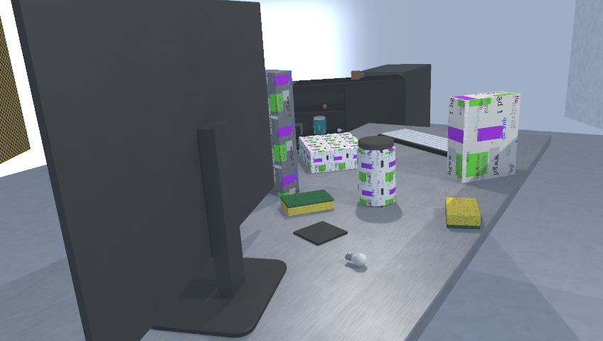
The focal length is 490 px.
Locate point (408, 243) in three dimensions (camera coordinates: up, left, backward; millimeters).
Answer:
(-139, -204, -934)

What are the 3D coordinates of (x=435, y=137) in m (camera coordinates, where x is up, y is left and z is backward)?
(0.111, -0.450, -1.645)

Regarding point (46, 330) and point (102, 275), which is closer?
point (102, 275)

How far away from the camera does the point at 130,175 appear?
1.757ft

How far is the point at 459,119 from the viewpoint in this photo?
3.957 feet

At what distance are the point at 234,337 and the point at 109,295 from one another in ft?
0.769

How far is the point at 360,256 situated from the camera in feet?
2.786

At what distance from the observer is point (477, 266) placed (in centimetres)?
254.6

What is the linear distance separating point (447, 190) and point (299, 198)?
1.217ft

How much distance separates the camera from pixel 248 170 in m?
0.897

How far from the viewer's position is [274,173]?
3.979 ft

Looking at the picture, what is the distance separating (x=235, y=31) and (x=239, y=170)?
0.237 m

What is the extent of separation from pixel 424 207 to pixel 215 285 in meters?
0.525

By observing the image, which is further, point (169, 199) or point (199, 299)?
point (199, 299)

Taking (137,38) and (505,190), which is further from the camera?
(505,190)

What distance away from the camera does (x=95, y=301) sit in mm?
481

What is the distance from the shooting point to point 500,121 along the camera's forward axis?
1222 mm
